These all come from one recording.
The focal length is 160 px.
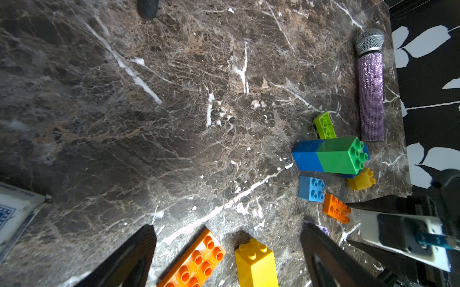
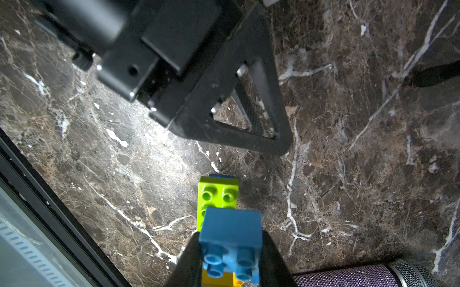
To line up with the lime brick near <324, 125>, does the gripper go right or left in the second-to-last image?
Right
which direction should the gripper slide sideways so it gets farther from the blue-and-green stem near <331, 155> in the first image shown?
Left
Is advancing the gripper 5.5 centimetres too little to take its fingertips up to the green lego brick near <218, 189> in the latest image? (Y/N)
N
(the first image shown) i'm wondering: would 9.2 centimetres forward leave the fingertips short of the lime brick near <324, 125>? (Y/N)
Y
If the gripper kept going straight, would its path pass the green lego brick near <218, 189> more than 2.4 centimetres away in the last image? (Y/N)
N
